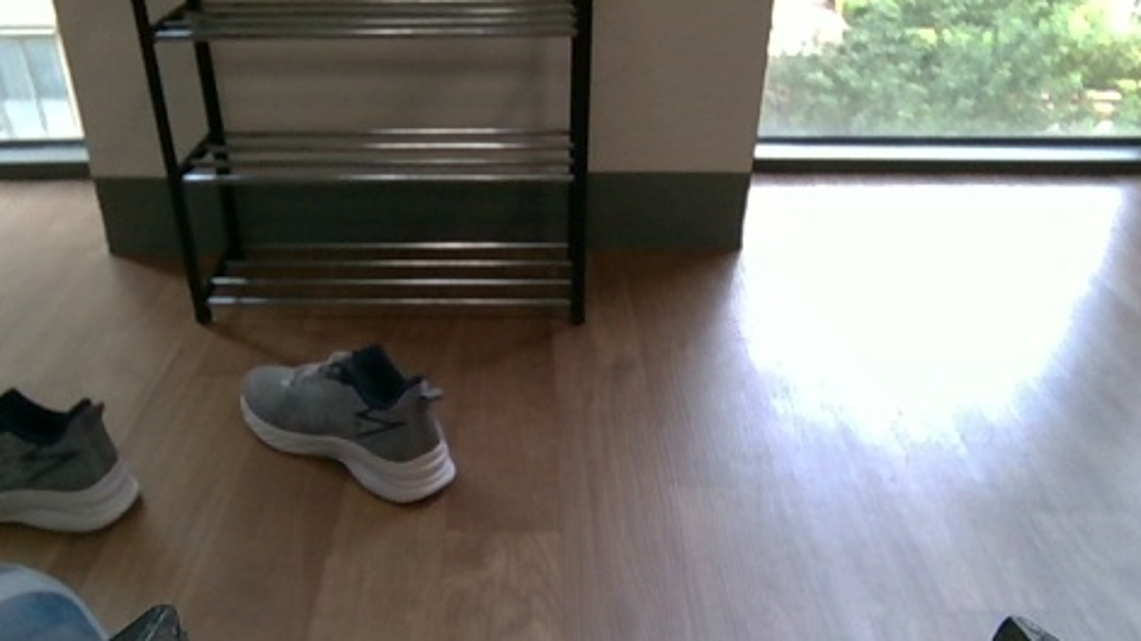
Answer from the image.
To reach the horizontal middle of the picture, the carried shoe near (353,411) must slide right.
Pushing the rack near (484,273) to the carried shoe moves it, in depth from the camera, closer
Looking at the image, the carried shoe is positioned relative to the rack near (484,273) in this vertical direction: down.
